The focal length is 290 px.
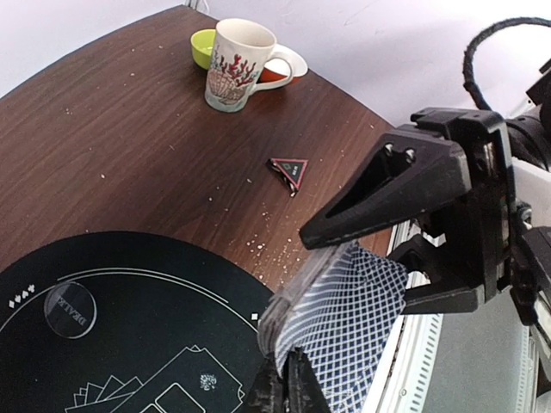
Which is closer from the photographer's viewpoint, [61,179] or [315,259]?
[315,259]

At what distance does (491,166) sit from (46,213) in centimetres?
42.0

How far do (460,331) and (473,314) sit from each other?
0.063m

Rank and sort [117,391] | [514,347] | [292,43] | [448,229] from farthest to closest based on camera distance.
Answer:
[292,43]
[514,347]
[117,391]
[448,229]

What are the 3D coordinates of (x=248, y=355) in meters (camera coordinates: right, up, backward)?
(-0.040, -0.158, -0.297)

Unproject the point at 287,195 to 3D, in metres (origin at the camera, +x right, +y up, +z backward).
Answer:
(0.005, 0.029, -0.427)

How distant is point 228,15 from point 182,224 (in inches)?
25.76

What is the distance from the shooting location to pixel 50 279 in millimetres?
245

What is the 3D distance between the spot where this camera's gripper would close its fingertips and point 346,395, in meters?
0.032

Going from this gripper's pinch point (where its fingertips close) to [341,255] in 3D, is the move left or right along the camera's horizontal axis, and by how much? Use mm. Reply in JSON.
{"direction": "right", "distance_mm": 24}

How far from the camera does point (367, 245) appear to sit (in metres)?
0.442

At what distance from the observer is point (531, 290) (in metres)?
0.076

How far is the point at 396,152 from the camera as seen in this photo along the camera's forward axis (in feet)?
0.422

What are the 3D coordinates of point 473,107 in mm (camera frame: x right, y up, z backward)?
(454, 256, -558)

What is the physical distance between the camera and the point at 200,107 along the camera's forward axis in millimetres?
447

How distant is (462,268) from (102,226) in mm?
355

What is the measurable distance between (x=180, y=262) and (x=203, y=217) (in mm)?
69

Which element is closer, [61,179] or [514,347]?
[61,179]

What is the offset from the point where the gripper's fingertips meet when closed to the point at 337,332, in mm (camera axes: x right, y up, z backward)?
(21, 3, -19)

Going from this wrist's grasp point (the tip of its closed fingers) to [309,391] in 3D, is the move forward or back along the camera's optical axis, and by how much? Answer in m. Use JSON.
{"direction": "back", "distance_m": 0.027}

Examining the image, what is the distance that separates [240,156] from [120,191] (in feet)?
0.603

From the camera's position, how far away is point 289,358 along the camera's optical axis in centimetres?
8.4

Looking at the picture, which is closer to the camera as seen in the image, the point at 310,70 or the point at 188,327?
the point at 188,327

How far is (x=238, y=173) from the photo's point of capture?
0.413 m

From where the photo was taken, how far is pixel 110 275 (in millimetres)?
278

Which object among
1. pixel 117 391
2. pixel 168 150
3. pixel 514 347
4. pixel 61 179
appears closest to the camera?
pixel 117 391

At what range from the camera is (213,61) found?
385 millimetres
